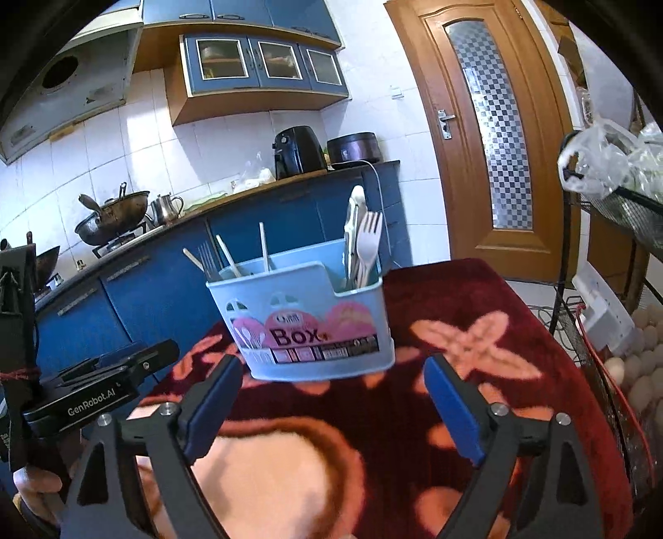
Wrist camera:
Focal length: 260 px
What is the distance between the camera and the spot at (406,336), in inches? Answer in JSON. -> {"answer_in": 12.5}
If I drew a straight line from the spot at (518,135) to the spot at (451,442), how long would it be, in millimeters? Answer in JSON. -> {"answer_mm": 1470}
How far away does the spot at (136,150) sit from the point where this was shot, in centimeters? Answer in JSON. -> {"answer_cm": 81.0}
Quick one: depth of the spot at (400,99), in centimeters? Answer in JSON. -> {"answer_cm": 120.3}
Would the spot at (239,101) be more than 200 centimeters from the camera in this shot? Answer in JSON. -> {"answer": false}
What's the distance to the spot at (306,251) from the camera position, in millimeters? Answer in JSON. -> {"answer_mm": 292}
